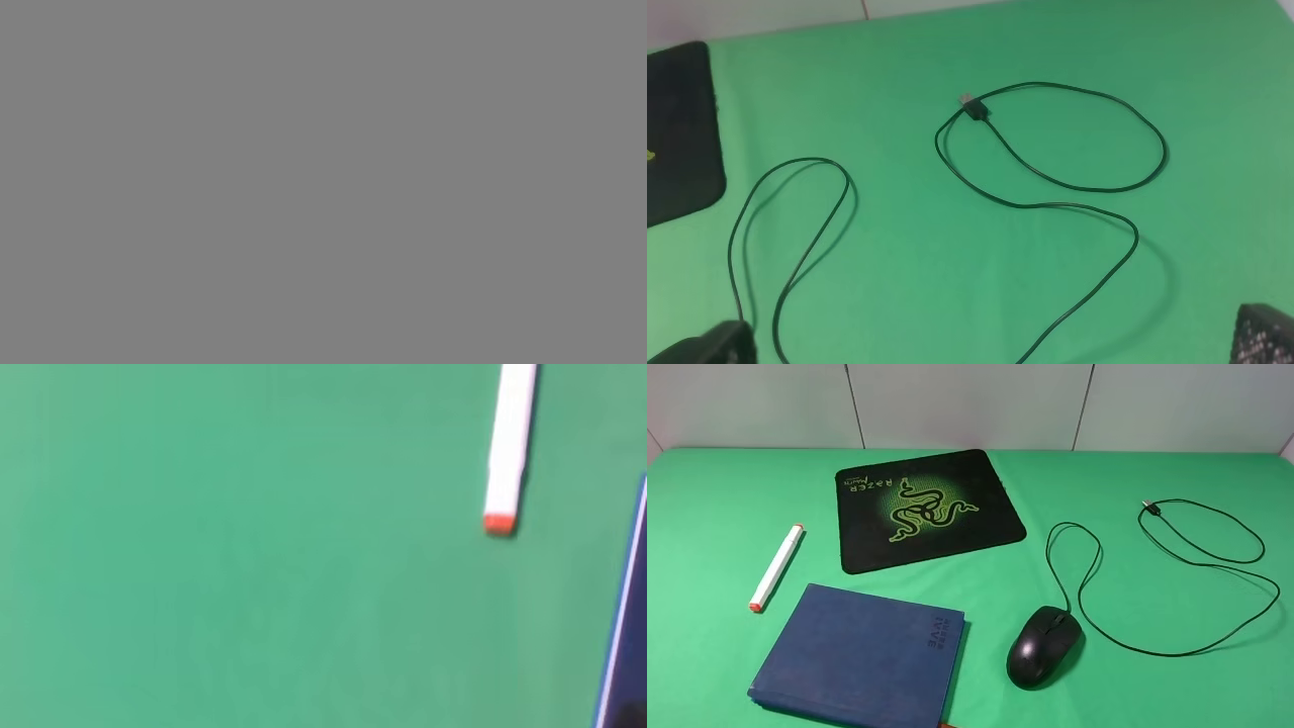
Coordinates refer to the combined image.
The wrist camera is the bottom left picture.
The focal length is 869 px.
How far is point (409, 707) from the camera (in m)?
0.396
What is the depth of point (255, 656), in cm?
41.1
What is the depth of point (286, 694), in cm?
40.5
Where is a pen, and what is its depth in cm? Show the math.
Pixel: (512, 382)
Opposite edges: (499, 382), (535, 386)
Span in pixels = √((535 - 499)² + (386 - 382)²) = 36 px
Physical span ≈ 1.7 cm
Distance from the camera = focal length × physical span / span in pixels = 869 × 1.7 / 36 = 41.0 cm
